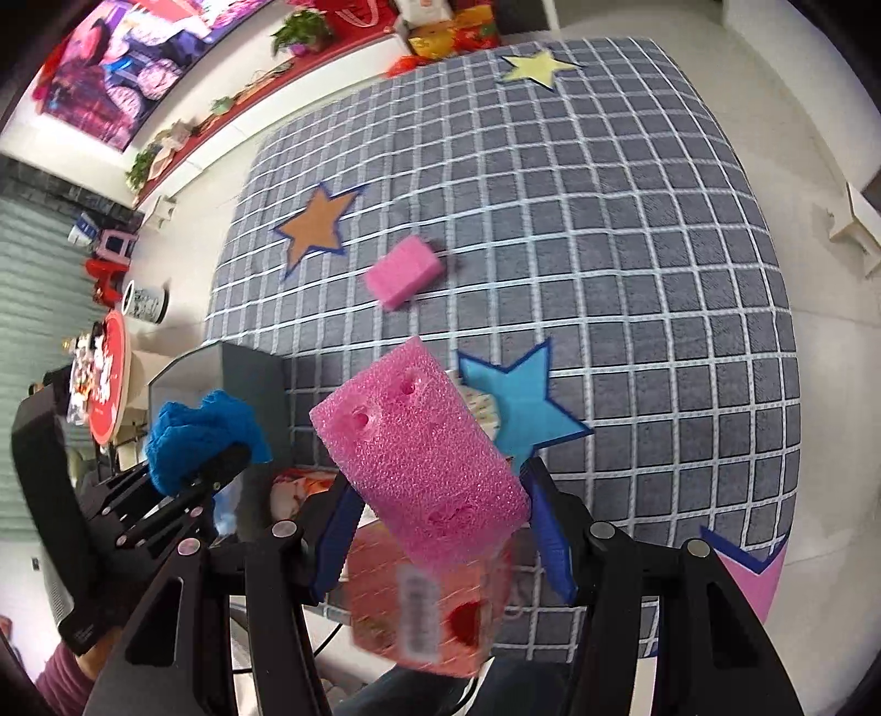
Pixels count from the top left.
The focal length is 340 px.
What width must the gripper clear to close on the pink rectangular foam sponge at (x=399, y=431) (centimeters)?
It's about 4.3 centimeters across.
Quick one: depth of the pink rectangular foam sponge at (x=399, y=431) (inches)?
Depth: 4.0 inches.
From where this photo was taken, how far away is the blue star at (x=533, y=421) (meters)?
Its depth is about 0.275 meters.
